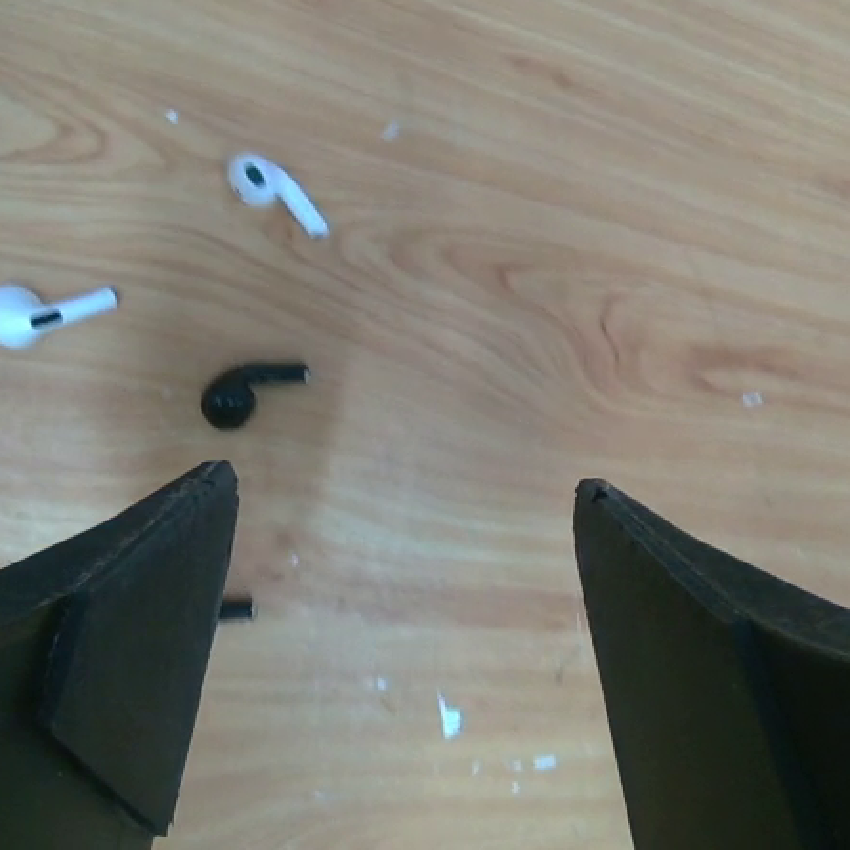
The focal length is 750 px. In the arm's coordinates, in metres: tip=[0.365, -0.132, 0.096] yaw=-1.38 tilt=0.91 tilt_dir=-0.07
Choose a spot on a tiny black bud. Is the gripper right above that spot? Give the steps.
Tiny black bud: at (243, 394)
Spot straight below the gripper: (317, 456)
Gap right in the image ~ -0.024 m
Gap up in the image ~ 0.019 m
Image right, in the arm's axes = (cos(yaw), sin(yaw)) = (cos(-1.38), sin(-1.38)) = (0.190, -0.982)
Image up, in the arm's axes = (-sin(yaw), cos(yaw)) = (0.982, 0.190)
Move = gap right * image right + gap up * image up = -0.024 * (0.190, -0.982) + 0.019 * (0.982, 0.190) = (0.014, 0.027) m
Goal = tip + move = (0.365, -0.132) + (0.014, 0.027) = (0.379, -0.105) m
Length of the move = sqrt(0.014**2 + 0.027**2) = 0.030 m
Lined up (within 0.02 m)? 0.030 >= 0.02, so no
